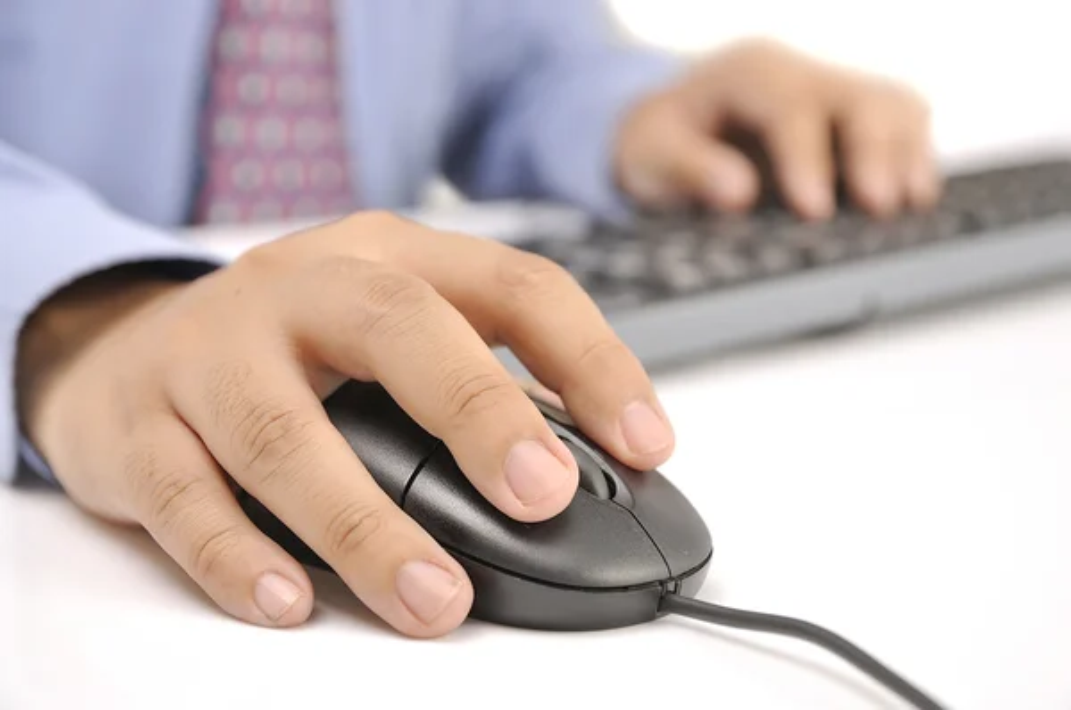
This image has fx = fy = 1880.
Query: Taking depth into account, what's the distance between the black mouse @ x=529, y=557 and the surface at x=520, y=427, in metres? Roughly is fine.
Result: 0.03 metres
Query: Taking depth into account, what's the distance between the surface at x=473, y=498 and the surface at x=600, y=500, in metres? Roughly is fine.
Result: 0.03 metres
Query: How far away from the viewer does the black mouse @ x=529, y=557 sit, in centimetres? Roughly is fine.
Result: 40 centimetres
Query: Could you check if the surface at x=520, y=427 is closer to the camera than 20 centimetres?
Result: no
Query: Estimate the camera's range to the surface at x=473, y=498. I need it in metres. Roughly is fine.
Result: 0.41 metres
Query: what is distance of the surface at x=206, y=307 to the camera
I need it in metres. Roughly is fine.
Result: 0.46 metres
